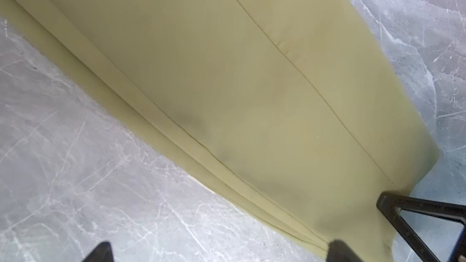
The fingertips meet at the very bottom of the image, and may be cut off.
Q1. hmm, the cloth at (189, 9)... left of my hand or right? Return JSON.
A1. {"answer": "left"}

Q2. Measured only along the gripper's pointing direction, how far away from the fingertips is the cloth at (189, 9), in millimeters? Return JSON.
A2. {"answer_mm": 171}

